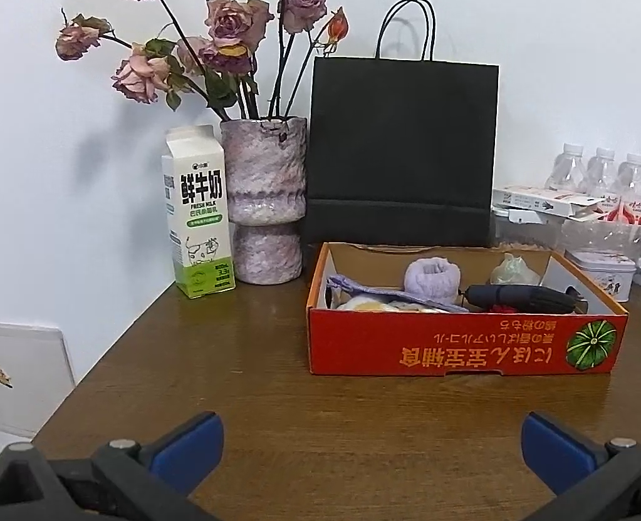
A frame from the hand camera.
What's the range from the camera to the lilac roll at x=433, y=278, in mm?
It's 562 mm away.
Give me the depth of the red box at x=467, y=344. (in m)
It's about 0.424 m away.
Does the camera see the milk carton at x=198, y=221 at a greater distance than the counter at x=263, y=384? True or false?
True
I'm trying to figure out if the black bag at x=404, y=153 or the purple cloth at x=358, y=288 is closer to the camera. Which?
The purple cloth.
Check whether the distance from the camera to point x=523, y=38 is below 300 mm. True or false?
False
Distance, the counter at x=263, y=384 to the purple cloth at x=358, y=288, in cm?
Estimated: 15.1 cm.
